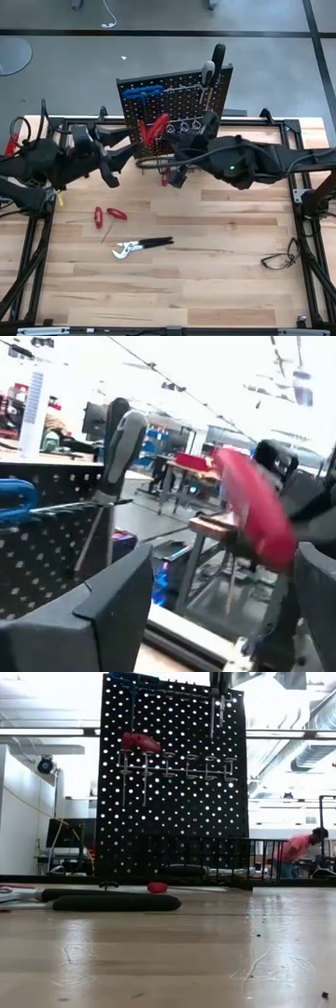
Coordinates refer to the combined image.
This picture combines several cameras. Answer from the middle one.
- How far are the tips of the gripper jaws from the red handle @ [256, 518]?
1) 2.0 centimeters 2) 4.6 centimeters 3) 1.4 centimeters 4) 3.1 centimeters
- 2
